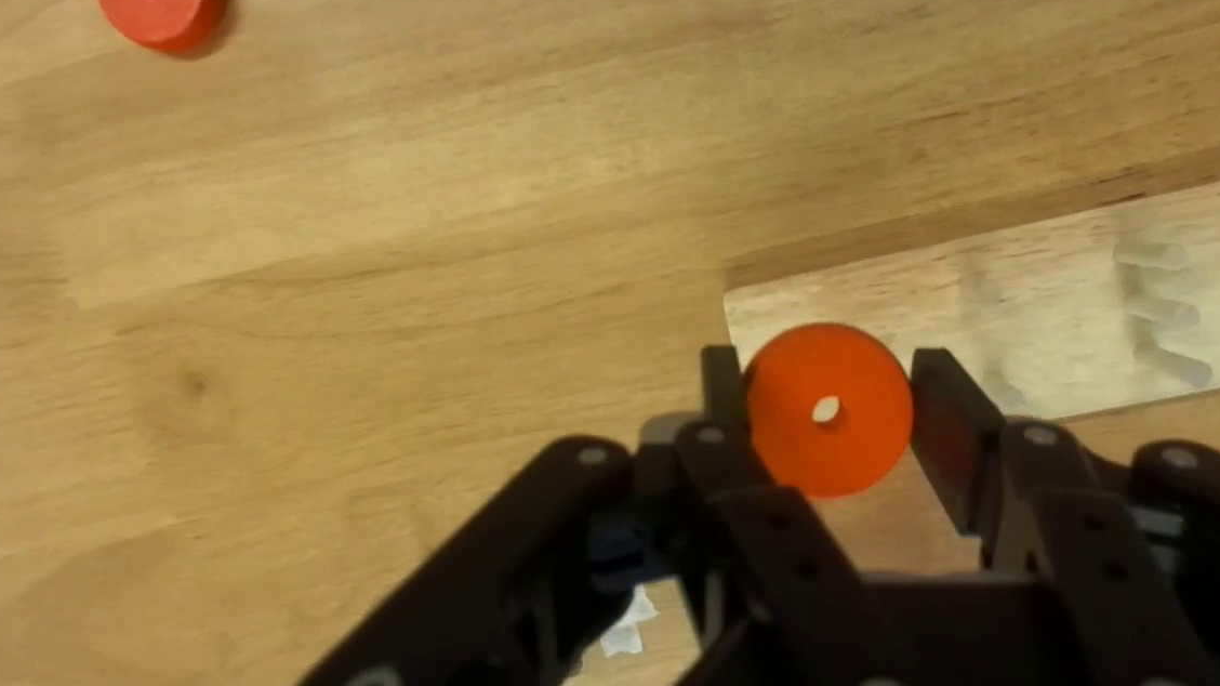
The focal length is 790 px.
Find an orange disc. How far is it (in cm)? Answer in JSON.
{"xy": [829, 457], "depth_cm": 16.3}
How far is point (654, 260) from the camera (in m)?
0.237
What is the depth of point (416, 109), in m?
0.241
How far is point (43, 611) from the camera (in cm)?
27.4
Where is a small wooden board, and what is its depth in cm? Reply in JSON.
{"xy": [1050, 285], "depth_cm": 21.4}
